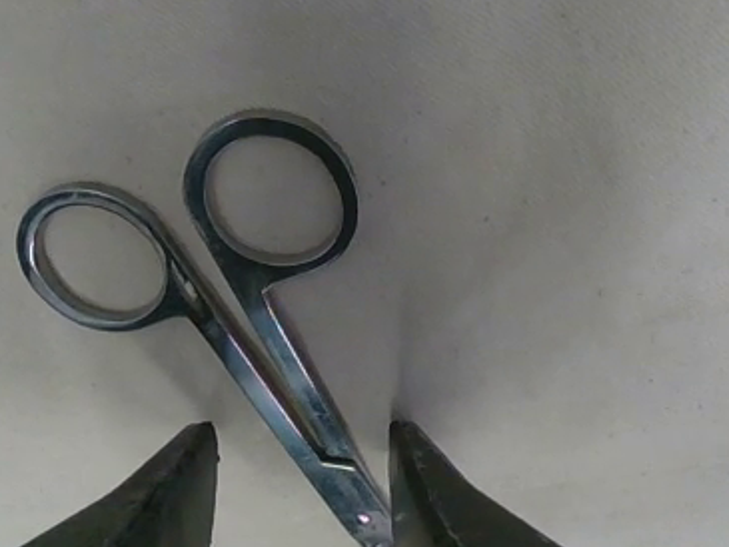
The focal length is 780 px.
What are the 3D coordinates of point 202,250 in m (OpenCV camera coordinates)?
(-0.027, -0.004, 0.129)

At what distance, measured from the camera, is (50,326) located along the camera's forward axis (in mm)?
140

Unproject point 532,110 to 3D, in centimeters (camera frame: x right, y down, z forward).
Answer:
(2.4, -2.3, 11.1)

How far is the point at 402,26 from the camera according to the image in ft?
0.34

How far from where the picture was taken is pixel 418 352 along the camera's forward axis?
0.14 m

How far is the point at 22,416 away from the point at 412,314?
0.275 ft

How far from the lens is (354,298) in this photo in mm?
132

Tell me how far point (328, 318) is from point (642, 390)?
58mm

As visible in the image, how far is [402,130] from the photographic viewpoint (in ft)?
0.37

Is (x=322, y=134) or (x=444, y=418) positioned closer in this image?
(x=322, y=134)

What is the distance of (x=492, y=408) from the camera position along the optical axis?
146 millimetres

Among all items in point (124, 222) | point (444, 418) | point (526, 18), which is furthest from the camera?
point (444, 418)

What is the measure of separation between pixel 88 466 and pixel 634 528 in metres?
0.12

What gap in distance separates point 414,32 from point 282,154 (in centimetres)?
2.7

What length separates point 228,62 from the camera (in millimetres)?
109

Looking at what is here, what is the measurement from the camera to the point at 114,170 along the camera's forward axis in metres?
0.12

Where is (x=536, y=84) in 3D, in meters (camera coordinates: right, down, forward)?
(0.024, -0.026, 0.109)

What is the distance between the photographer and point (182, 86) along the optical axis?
0.367ft

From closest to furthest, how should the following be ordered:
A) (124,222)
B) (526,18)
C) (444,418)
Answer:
1. (526,18)
2. (124,222)
3. (444,418)

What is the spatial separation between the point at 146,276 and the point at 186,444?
0.03 m

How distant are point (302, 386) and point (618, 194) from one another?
0.07 m

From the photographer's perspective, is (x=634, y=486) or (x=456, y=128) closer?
(x=456, y=128)

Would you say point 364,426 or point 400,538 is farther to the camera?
point 364,426
